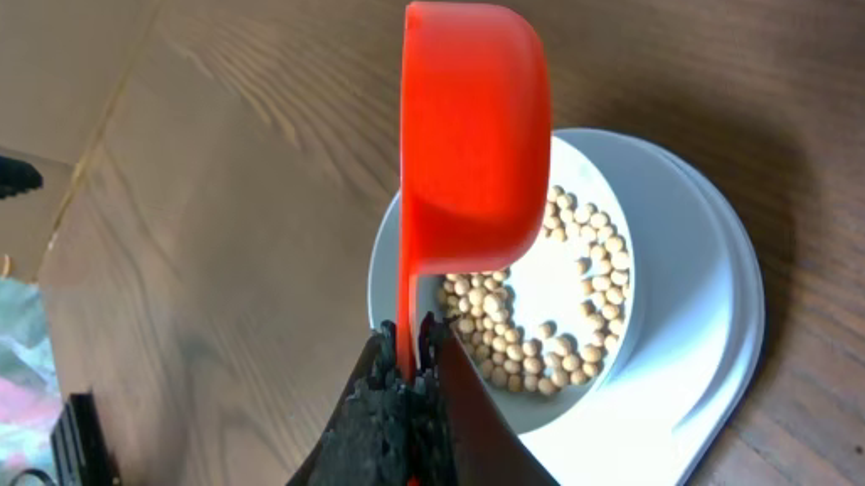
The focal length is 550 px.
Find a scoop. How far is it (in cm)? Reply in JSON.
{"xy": [475, 123], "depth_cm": 10.2}
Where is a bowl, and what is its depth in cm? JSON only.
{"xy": [542, 281], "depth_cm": 23.2}
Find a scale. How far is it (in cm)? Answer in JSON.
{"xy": [635, 436], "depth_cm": 20.3}
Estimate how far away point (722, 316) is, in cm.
19.2
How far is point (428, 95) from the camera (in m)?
0.103
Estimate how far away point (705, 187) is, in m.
0.219
